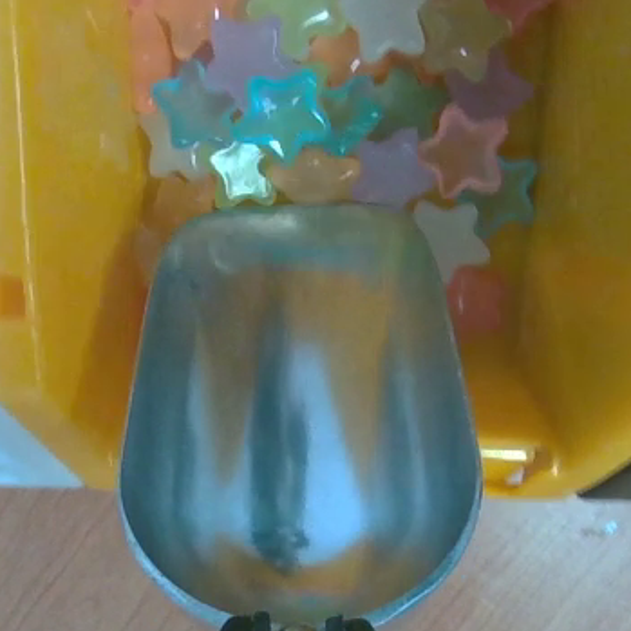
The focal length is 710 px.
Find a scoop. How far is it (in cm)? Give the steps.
Location: (304, 481)
Edge pixels: (129, 416), (470, 416)
Apparent span = 470 − 129 = 341 px
True span ≈ 6.1 cm
Distance = focal length × true span ÷ apparent span = 710 × 6.1 ÷ 341 = 12.7 cm
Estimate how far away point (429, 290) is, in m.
0.140
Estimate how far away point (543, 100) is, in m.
0.166
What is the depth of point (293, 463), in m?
0.126
